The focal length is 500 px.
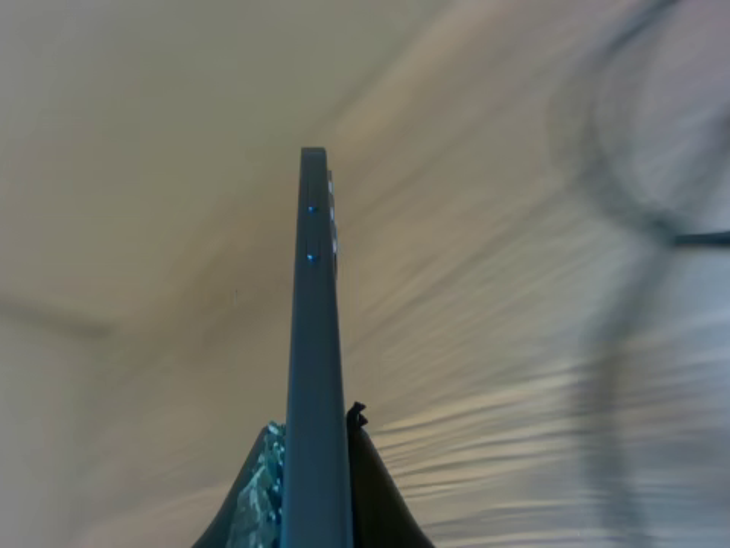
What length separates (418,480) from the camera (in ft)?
1.149

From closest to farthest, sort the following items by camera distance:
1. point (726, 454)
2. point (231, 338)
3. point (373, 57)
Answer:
1. point (726, 454)
2. point (373, 57)
3. point (231, 338)

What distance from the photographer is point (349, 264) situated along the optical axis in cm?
48.2

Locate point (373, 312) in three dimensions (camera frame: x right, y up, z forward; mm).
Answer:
(6, -34, 436)

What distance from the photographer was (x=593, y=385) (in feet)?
0.941

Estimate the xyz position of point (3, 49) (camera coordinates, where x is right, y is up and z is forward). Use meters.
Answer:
(-0.373, 0.232, 0.479)

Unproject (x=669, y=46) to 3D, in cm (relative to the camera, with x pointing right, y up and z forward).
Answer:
(18.7, 14.0, 31.4)

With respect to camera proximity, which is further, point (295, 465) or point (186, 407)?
point (186, 407)

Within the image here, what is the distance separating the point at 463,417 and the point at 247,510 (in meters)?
0.299

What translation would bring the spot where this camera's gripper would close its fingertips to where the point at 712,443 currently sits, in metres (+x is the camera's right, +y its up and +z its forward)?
(0.170, -0.045, 0.147)

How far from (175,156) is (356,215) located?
28.6 centimetres

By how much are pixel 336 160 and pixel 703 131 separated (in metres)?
0.350

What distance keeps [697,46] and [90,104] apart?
57.1cm

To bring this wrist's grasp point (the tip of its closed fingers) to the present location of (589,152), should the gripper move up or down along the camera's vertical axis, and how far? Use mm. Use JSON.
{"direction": "up", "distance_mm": 114}

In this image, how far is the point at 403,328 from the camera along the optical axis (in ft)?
1.327

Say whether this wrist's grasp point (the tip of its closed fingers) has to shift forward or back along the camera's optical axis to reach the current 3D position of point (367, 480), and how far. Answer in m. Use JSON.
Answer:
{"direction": "back", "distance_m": 0.025}

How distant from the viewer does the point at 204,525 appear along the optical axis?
531 mm

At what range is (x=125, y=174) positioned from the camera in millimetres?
642

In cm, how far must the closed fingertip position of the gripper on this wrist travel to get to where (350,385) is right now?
34.0

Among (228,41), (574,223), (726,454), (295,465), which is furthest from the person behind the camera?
(228,41)

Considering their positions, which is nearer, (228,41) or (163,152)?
(228,41)

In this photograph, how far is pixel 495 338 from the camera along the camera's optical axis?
0.341 meters

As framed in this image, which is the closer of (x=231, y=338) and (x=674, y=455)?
(x=674, y=455)

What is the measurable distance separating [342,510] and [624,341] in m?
0.264

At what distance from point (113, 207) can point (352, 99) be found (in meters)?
0.388

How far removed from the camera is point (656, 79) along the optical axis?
31.4cm

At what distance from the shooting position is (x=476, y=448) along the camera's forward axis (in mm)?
326
